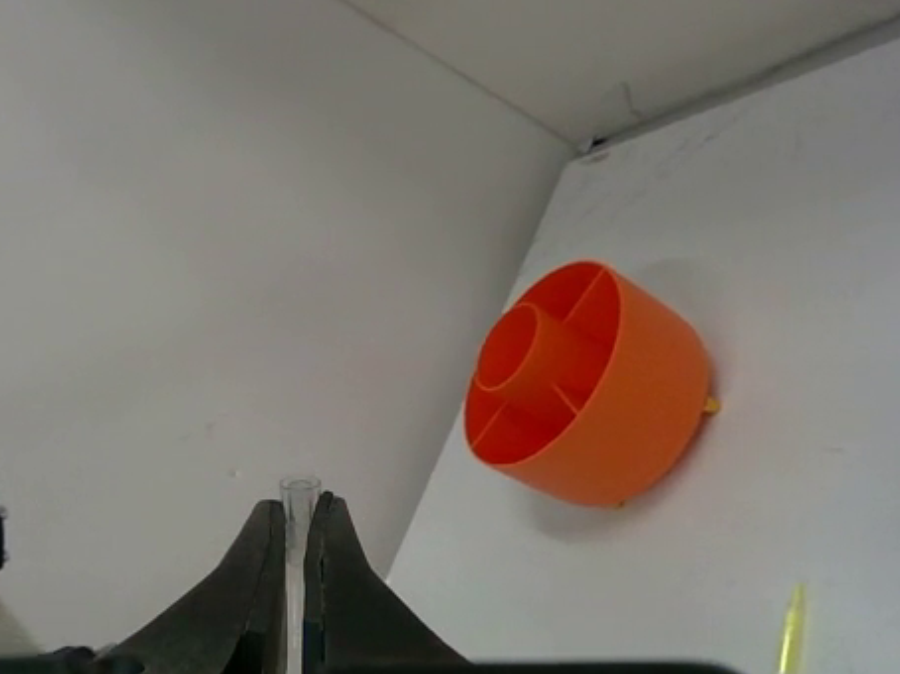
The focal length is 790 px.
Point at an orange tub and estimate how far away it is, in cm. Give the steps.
Position in the image: (589, 397)
Opposite edges: (494, 327), (678, 457)
Apparent size = √((678 - 494)² + (457 - 327)²) = 225 px
Real size ≈ 14.3 cm
Distance from the camera = focal length · real size / apparent size = 790 · 14.3 / 225 = 50.2 cm
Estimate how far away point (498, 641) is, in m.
0.57
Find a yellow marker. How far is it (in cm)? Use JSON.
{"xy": [795, 617], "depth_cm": 37.8}
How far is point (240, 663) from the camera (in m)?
0.07
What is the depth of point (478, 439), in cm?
52.0
